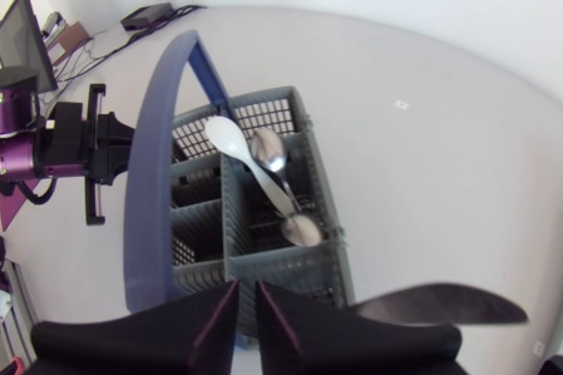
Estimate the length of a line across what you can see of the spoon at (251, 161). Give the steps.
Real size ≈ 10.0 cm
Endpoints: (209, 119), (292, 202)
Apparent size = √((292 - 209)² + (202 - 119)²) = 117 px
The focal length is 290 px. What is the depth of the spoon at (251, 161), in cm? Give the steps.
Depth = focal length · real size / apparent size = 290 · 10.0 / 117 = 24.8 cm
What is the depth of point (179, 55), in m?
0.152
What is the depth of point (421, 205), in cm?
28.3
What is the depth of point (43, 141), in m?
0.221
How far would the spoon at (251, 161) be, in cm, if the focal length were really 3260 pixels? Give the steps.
Depth = focal length · real size / apparent size = 3260 · 10.0 / 117 = 278.6 cm
